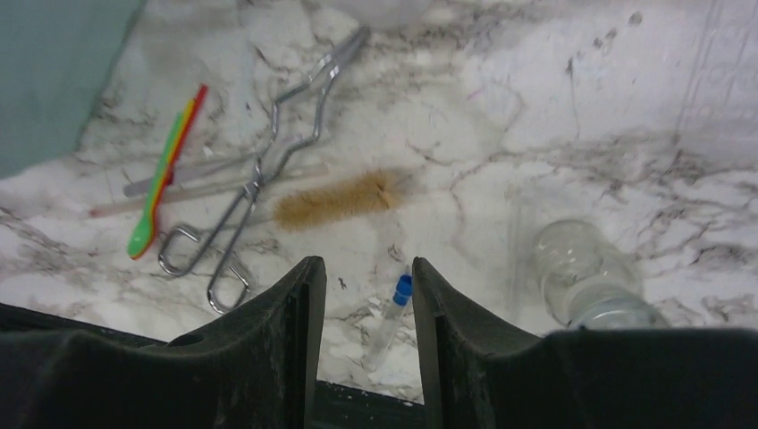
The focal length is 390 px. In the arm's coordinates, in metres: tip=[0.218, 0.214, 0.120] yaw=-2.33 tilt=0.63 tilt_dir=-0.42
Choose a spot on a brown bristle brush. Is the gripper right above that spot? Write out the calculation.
Brown bristle brush: at (361, 196)
Going straight down, the gripper lands at: (413, 201)
Gap right in the image ≈ -0.034 m
Gap up in the image ≈ 0.002 m
Image right, in the arm's axes = (cos(yaw), sin(yaw)) = (cos(-2.33), sin(-2.33)) = (-0.688, -0.725)
Image up, in the arm's axes = (-sin(yaw), cos(yaw)) = (0.725, -0.688)
Move = gap right * image right + gap up * image up = -0.034 * (-0.688, -0.725) + 0.002 * (0.725, -0.688) = (0.025, 0.023) m
Target = tip + move = (0.218, 0.214) + (0.025, 0.023) = (0.243, 0.237) m
Distance to move = sqrt(0.025^2 + 0.023^2) = 0.034 m
Lined up (within 0.02 m)? 0.034 >= 0.02, so no
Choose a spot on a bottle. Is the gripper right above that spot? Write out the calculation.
Bottle: at (383, 337)
Going straight down, the gripper lands at: (413, 201)
Gap right in the image ≈ -0.021 m
Gap up in the image ≈ -0.106 m
Image right, in the arm's axes = (cos(yaw), sin(yaw)) = (cos(-2.33), sin(-2.33)) = (-0.688, -0.725)
Image up, in the arm's axes = (-sin(yaw), cos(yaw)) = (0.725, -0.688)
Move = gap right * image right + gap up * image up = -0.021 * (-0.688, -0.725) + (-0.106) * (0.725, -0.688) = (-0.062, 0.088) m
Target = tip + move = (0.218, 0.214) + (-0.062, 0.088) = (0.156, 0.302) m
Distance to move = sqrt((-0.062)^2 + 0.088^2) = 0.108 m
Lined up (within 0.02 m)? 0.108 >= 0.02, so no
